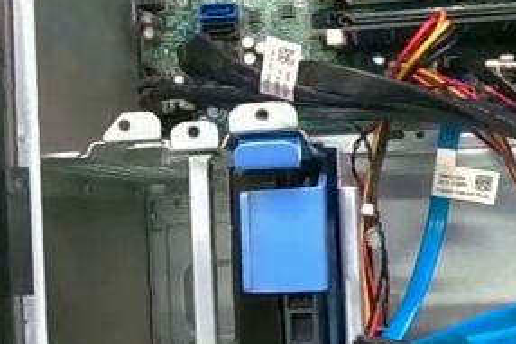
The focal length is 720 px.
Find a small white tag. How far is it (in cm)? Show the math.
Location: (460, 184)
Endpoints: (433, 180), (497, 189)
Apparent span = sqrt((497 - 433)**2 + (189 - 180)**2) = 65 px
Physical span ~ 2.4 cm
Depth = focal length * physical span / apparent span = 720 * 2.4 / 65 = 26.6 cm
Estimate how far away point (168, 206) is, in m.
0.340
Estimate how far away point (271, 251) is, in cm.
18.0
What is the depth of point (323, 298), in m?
0.187
